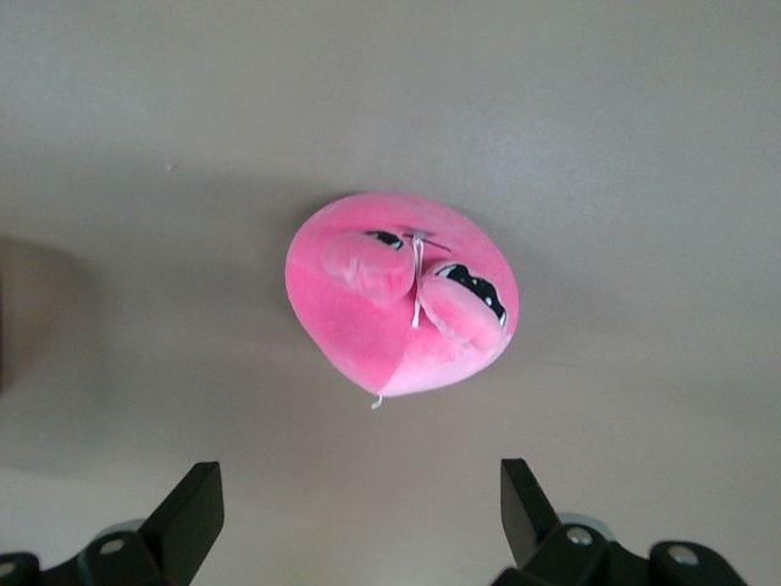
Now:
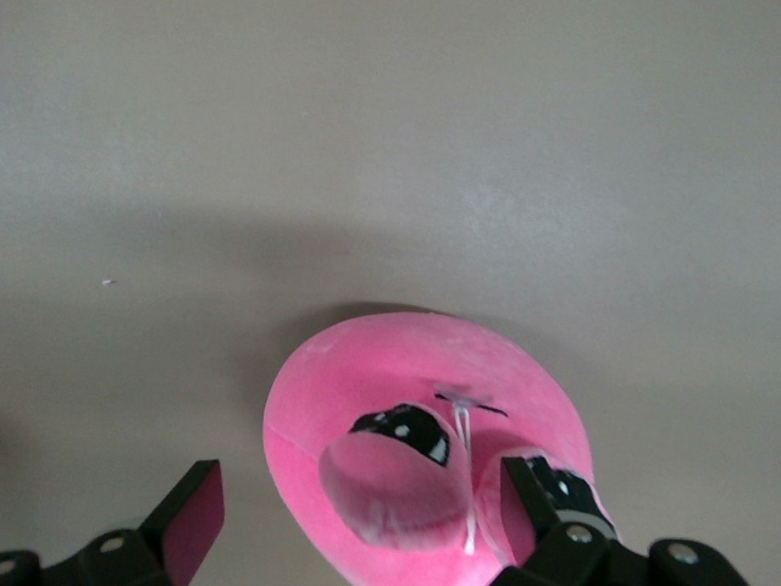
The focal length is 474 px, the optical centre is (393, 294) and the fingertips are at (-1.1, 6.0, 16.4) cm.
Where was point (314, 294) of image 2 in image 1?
[326, 183]
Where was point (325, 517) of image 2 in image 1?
[324, 308]
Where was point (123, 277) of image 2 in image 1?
[183, 163]
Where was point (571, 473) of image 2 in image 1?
[485, 280]
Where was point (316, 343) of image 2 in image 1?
[325, 208]
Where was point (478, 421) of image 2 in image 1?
[429, 251]
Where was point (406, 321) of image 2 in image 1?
[390, 195]
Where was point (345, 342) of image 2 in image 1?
[345, 205]
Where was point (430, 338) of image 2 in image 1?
[404, 204]
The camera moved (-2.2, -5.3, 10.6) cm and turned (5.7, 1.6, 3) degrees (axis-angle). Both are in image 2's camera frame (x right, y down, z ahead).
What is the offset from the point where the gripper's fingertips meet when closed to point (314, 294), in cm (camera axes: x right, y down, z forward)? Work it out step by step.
In image 1: (326, 183)
Lens distortion: small
With the camera's turn undone = (326, 183) rotated by (-5.7, -1.6, -3) degrees = (309, 235)
Parallax in y = 235 - 294 = -59 px
Pixels from centre = 235 - 294 = -59 px
Depth = (focal length * move down - pixels from centre * move ahead) / parallax = (474 * (-5.3) - (-59) * 10.6) / (-59) = (-2512.2 - (-625.4)) / (-59) = -1886.8 / (-59) = 32.0 cm
Right of the camera = (x - centre x) * depth / focal length = (314 - 393) * 32.0 / 474 = -5.3 cm
Down from the camera = (y - centre y) * depth / focal length = (294 - 294) * 32.0 / 474 = 0.0 cm
From the fingertips = (right, down, depth) - fingertips = (-5.3, 0.0, 32.0) - (-1.1, 6.0, 16.4) = (-4.2, -6.0, 15.6) cm
Between the fingers? no
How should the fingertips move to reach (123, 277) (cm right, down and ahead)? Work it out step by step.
In image 1: (183, 163)
Lens distortion: small
With the camera's turn undone = (183, 163) rotated by (-5.7, -1.6, -3) degrees = (166, 223)
Parallax in y = 223 - 277 = -54 px
Pixels from centre = 223 - 294 = -71 px
Depth = (focal length * move down - pixels from centre * move ahead) / parallax = (474 * (-5.3) - (-71) * 10.6) / (-54) = (-2512.2 - (-752.6)) / (-54) = -1759.6 / (-54) = 32.6 cm
Right of the camera = (x - centre x) * depth / focal length = (123 - 393) * 32.6 / 474 = -18.6 cm
Down from the camera = (y - centre y) * depth / focal length = (277 - 294) * 32.6 / 474 = -1.2 cm
From the fingertips = (right, down, depth) - fingertips = (-18.6, -1.2, 32.6) - (-1.1, 6.0, 16.4) = (-17.5, -7.2, 16.2) cm
Between the fingers? no
